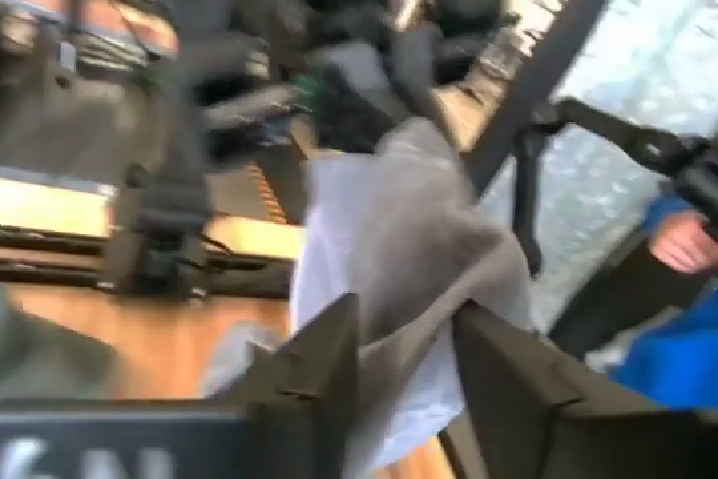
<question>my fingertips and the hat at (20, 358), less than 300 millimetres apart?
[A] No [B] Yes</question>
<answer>A</answer>
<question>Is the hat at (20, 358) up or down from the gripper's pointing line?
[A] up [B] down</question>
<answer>B</answer>
